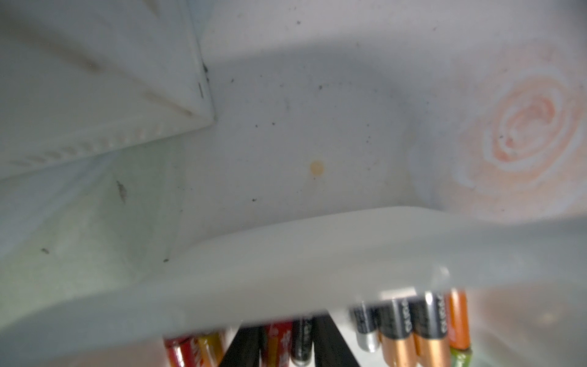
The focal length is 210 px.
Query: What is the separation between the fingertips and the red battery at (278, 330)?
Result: 1.5 centimetres
